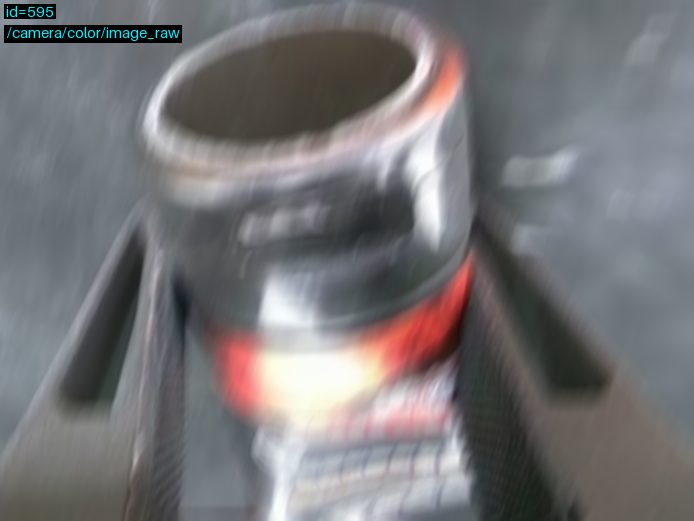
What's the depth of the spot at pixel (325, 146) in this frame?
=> 3.1 inches
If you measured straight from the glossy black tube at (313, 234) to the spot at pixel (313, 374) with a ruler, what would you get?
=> 1.0 inches
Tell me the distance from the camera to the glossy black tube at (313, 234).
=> 3.2 inches
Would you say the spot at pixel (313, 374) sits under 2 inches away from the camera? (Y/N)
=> N
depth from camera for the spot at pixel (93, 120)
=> 5.5 inches
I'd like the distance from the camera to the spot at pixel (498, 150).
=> 6.8 inches
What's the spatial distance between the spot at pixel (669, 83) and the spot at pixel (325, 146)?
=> 5.3 inches
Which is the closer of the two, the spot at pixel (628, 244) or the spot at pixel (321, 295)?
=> the spot at pixel (321, 295)
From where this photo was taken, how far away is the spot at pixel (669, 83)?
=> 6.9 inches
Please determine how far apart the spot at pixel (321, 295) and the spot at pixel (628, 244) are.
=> 5.4 inches
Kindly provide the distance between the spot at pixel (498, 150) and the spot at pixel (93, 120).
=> 4.0 inches
